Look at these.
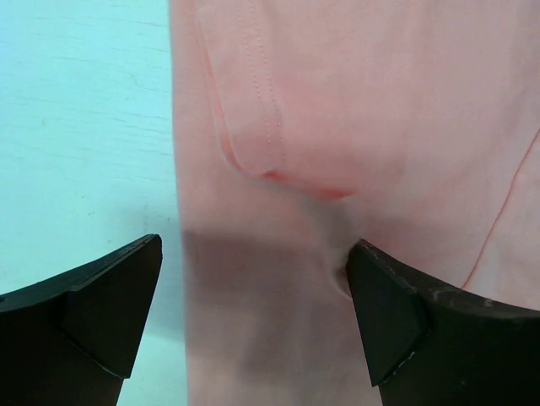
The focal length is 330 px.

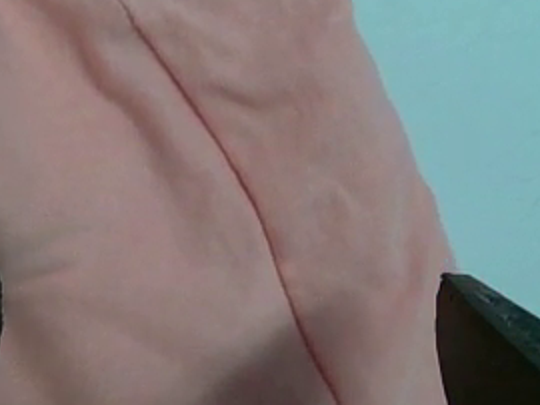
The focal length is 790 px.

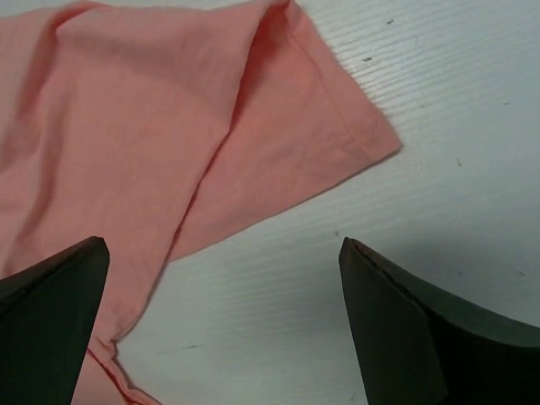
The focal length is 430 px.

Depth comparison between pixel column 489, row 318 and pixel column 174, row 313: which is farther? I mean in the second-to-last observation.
pixel column 174, row 313
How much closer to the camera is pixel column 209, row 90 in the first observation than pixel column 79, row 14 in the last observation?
10 cm
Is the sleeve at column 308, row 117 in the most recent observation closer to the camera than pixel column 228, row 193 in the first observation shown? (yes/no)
no
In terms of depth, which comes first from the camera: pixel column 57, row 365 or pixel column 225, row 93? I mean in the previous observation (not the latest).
pixel column 57, row 365
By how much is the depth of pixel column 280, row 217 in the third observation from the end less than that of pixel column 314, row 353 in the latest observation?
10 cm
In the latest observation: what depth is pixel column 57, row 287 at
11 cm
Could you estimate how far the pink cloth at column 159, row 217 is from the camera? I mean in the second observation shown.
17 cm
